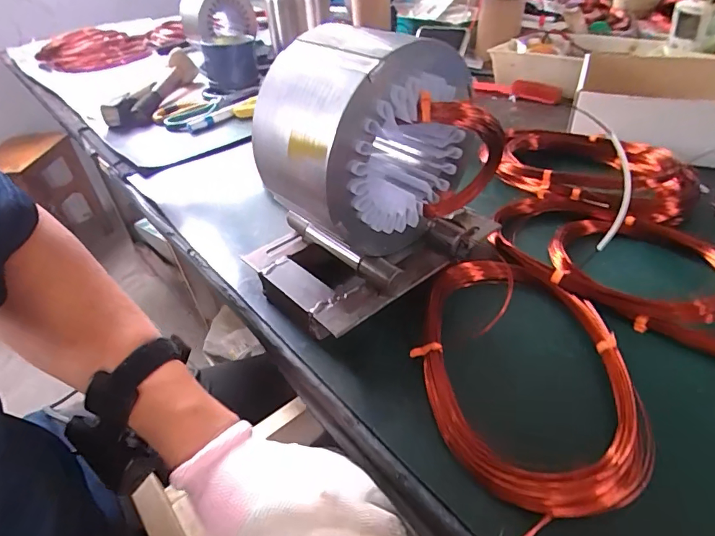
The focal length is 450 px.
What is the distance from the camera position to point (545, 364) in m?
0.326

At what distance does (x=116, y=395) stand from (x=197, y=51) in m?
1.060

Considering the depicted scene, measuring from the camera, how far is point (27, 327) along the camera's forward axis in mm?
318

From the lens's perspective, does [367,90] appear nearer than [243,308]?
Yes

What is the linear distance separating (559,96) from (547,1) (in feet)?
1.108

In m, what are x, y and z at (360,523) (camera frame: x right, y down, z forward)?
(0.002, 0.153, 0.268)

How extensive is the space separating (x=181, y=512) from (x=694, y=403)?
15.24 inches

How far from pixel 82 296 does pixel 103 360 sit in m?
0.050

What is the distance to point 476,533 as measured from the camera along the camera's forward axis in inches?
9.61

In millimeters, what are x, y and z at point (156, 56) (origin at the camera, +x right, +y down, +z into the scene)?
(-542, -570, 1207)

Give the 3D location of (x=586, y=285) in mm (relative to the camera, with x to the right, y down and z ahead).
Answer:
(190, 14, 371)

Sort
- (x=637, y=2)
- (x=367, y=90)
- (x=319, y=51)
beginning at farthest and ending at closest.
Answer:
1. (x=637, y=2)
2. (x=319, y=51)
3. (x=367, y=90)

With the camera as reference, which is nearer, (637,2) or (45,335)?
(45,335)

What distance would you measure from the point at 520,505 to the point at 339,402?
0.426ft

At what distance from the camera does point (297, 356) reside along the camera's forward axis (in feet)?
1.152

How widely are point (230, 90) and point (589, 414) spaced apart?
770 mm

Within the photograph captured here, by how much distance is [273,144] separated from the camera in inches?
12.91

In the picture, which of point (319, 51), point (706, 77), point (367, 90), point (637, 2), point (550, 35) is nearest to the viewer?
point (367, 90)

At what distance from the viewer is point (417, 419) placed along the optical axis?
0.976 feet

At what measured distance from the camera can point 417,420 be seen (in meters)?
0.297

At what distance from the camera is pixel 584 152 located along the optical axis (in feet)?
1.868

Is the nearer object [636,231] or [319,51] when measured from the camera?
[319,51]

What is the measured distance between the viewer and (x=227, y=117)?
74.5 cm
